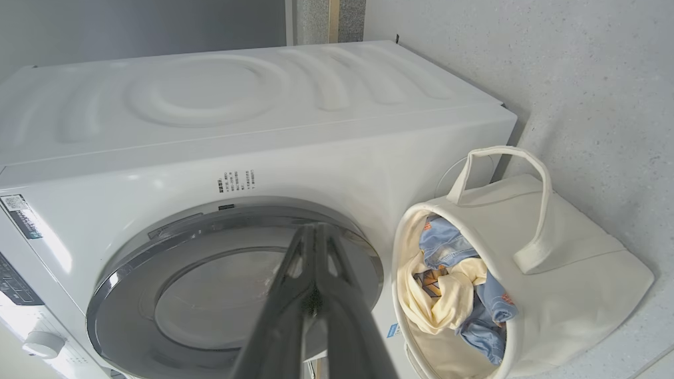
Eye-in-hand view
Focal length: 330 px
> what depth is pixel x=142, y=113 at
~42.1 centimeters.
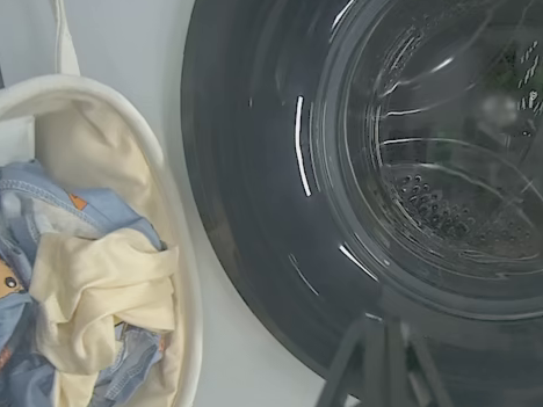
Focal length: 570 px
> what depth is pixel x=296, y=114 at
~48.3 centimeters.
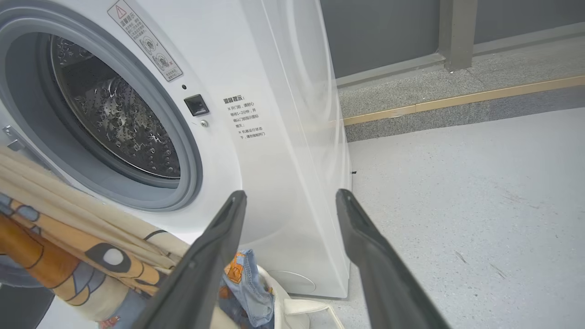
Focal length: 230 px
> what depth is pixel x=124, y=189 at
~42.7 centimeters.
